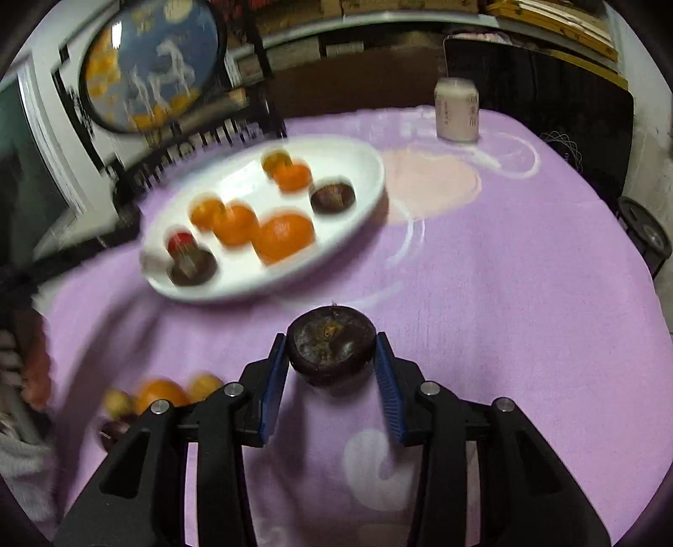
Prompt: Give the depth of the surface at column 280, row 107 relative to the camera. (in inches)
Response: 38 inches

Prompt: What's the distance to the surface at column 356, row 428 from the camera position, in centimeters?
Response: 11 centimeters

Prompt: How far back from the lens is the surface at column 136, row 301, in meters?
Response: 0.21 meters

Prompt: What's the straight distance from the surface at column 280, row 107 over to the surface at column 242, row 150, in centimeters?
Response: 71 centimeters

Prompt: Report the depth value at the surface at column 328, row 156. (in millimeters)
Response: 283 millimeters

